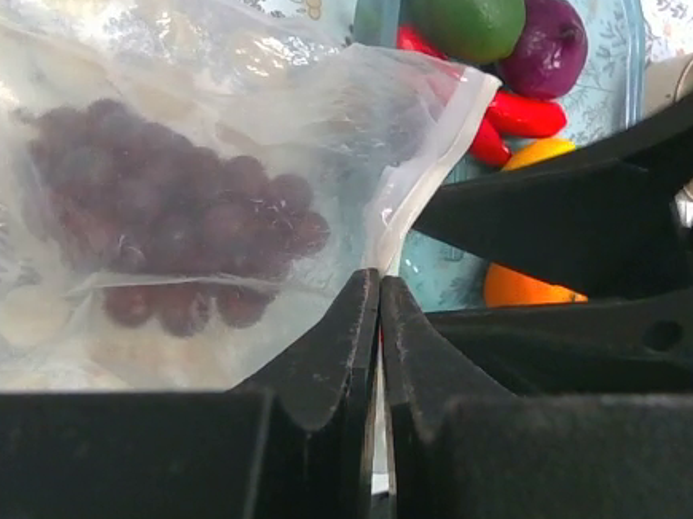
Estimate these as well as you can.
The vertical direction in the picture that takes the dark purple fruit located at (129, 303) to the red chili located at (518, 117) is up.
Measured against the dark purple fruit located at (129, 303), the red chili falls to the right in the image.
